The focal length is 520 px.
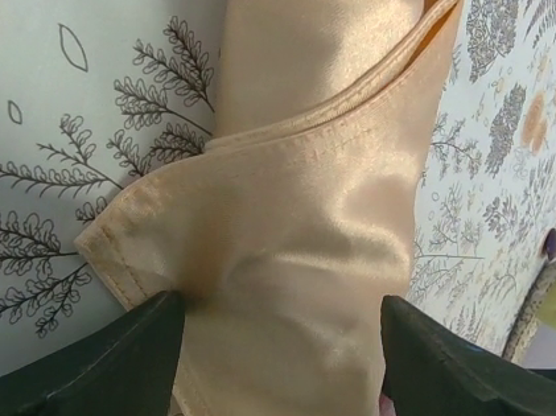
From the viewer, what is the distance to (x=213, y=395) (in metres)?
0.159

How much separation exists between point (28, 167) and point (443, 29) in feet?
0.371

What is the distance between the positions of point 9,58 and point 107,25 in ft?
0.072

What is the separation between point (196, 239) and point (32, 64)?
0.054 meters

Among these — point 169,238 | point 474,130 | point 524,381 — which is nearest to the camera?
point 524,381

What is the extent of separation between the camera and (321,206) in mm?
131

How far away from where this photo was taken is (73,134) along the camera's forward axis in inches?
4.45

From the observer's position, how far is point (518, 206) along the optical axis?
1.443ft

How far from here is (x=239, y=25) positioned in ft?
0.420

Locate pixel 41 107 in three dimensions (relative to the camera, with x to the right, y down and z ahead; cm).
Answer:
(-4.8, -2.0, 10.6)

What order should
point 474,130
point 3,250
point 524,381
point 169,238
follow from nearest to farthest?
point 524,381, point 3,250, point 169,238, point 474,130

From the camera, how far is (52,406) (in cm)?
6.9

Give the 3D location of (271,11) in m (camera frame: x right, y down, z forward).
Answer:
(-0.002, -0.046, 0.124)

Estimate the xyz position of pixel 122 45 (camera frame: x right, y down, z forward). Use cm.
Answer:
(-3.4, -3.5, 11.6)

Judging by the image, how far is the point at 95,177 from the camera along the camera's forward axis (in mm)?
120

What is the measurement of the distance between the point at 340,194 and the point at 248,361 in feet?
0.187

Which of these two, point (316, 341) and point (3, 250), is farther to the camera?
point (316, 341)

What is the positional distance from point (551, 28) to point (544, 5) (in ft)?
0.099

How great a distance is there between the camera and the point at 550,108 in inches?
16.39

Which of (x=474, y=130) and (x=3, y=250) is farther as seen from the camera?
(x=474, y=130)

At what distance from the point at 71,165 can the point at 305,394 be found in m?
0.094

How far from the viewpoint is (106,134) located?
11.9 centimetres

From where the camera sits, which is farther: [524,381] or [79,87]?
[79,87]
